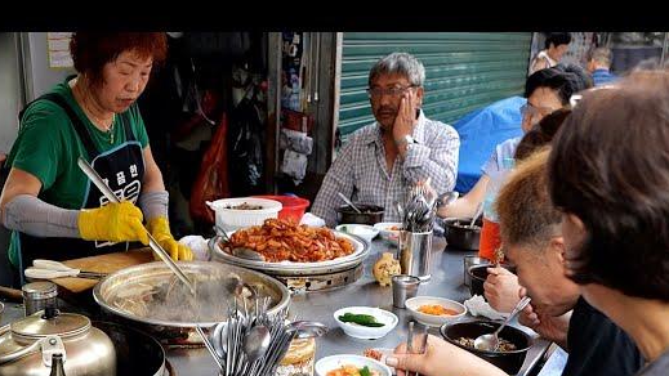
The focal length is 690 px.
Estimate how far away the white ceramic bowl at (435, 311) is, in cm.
261.1
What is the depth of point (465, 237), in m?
3.539
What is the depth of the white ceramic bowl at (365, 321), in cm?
237.7
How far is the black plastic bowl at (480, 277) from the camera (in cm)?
285.4
